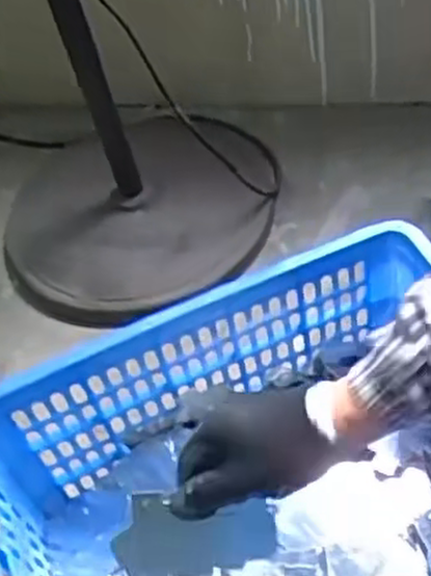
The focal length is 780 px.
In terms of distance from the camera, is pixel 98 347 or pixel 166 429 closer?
pixel 98 347

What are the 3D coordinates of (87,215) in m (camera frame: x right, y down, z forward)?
(-0.181, -0.102, 1.133)

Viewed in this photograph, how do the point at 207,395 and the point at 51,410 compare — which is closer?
the point at 51,410

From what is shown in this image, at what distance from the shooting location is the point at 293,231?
1.129 metres

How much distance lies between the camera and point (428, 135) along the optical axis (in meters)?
1.230

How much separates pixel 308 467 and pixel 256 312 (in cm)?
27.3

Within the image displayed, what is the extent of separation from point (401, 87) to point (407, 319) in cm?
79.8

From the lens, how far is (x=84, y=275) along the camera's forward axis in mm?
1075

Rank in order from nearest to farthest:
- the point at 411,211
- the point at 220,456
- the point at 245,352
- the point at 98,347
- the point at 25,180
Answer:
1. the point at 220,456
2. the point at 98,347
3. the point at 245,352
4. the point at 411,211
5. the point at 25,180

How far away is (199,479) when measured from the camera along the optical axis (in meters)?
0.559

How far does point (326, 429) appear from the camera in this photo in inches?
20.50

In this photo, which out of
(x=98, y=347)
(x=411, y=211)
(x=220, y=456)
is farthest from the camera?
(x=411, y=211)

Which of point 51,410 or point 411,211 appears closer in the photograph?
point 51,410

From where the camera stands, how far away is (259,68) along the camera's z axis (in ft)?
3.983

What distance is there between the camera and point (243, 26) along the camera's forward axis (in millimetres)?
1159

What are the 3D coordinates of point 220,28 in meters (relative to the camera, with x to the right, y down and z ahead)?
(0.009, -0.378, 1.165)

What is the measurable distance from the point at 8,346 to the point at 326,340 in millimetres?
450

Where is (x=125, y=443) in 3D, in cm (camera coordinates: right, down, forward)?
(-9.6, 16.6, 83.2)

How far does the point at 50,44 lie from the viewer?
1.218 m

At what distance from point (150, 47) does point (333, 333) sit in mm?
575

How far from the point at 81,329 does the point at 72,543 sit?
12.69 inches

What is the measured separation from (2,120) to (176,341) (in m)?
0.698

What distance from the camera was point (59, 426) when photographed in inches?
30.44
